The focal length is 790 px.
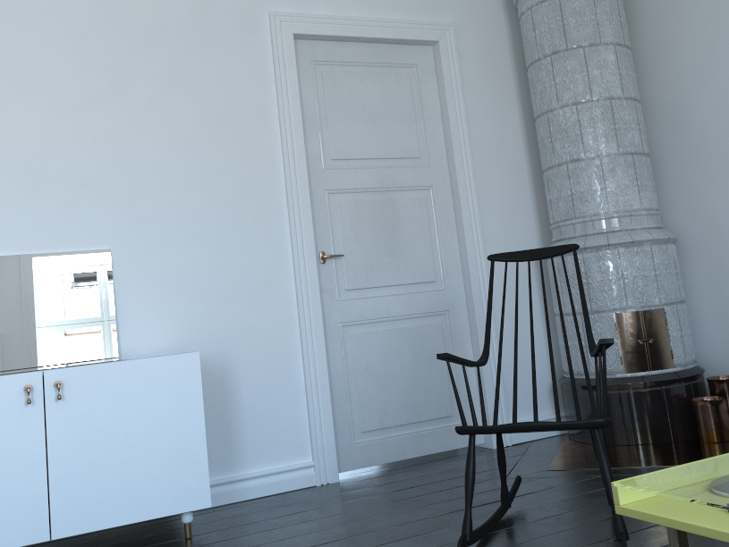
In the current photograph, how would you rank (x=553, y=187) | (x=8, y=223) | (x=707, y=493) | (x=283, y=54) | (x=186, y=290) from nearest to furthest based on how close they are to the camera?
(x=8, y=223) → (x=186, y=290) → (x=283, y=54) → (x=553, y=187) → (x=707, y=493)

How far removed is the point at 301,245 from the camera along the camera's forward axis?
4082mm

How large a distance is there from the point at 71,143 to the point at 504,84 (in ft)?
8.44

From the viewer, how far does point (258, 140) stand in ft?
13.3

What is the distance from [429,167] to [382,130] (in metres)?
0.36

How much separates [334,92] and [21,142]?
166 cm

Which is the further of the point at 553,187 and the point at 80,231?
the point at 553,187

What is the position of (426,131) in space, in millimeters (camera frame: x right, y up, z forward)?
(363, 830, 4563)

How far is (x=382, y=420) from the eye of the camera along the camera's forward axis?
428 cm

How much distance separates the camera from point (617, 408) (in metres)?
4.17

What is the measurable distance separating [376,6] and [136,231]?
190 cm

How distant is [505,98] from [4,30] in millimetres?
2824

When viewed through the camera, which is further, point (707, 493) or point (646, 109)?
point (707, 493)

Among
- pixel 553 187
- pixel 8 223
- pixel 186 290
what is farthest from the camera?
pixel 553 187

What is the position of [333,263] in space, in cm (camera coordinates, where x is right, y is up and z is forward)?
(-17, 6, 424)

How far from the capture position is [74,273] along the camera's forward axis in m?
3.61

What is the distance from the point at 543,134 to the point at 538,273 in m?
0.83

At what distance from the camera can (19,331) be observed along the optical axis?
348cm

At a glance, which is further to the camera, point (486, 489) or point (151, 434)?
point (486, 489)

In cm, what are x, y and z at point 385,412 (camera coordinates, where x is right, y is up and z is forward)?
(11, -73, 429)

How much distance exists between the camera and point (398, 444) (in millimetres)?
4306

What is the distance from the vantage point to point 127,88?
3799 mm

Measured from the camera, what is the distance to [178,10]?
12.9 feet
